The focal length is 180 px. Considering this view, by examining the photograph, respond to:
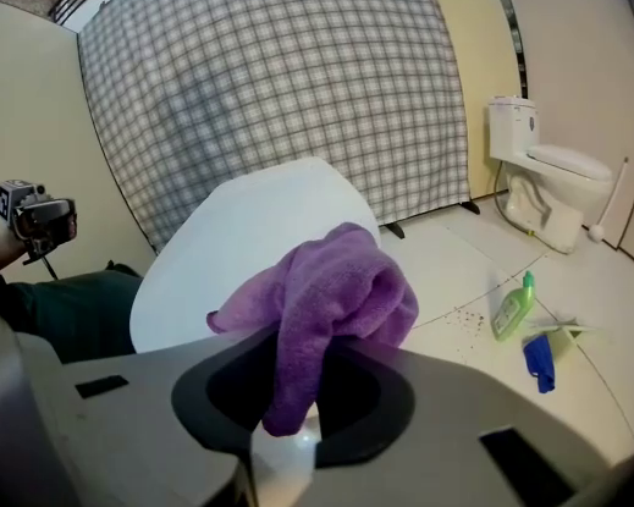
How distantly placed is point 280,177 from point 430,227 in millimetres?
885

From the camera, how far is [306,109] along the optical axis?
622 millimetres

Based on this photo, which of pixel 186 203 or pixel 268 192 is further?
pixel 186 203

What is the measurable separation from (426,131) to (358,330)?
41.10 inches

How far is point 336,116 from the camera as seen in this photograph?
25.90 inches

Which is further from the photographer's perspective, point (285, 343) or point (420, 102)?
point (420, 102)

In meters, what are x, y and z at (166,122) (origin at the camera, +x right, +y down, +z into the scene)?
(-0.656, -0.567, 0.540)

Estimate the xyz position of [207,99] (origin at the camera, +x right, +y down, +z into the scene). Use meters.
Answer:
(-0.441, -0.625, 0.526)

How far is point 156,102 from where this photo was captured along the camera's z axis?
476mm

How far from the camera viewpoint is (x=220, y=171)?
0.707 meters

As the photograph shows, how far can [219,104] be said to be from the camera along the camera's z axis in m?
0.548

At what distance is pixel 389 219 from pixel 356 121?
1.731 ft

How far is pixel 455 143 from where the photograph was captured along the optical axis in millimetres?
780

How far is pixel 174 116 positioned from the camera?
53.3 cm

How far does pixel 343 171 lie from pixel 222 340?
2.780ft

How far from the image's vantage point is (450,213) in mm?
1016

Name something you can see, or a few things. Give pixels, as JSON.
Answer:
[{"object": "small green plastic bottle", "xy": [512, 307]}]

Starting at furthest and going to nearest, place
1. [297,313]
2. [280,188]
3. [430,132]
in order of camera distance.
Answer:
[430,132] > [280,188] > [297,313]
